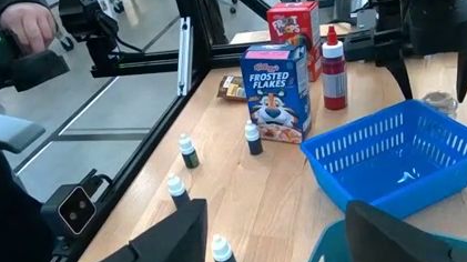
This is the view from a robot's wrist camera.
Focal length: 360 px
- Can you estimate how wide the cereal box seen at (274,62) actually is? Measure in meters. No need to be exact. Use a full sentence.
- The width of the cereal box seen at (274,62) is 0.08 m.
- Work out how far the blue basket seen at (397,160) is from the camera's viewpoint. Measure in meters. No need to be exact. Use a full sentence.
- The distance from the camera to the blue basket seen at (397,160) is 0.42 m.
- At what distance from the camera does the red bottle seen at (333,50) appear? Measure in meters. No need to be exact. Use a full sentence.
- In this image, the depth of the red bottle seen at (333,50) is roughly 0.48 m.
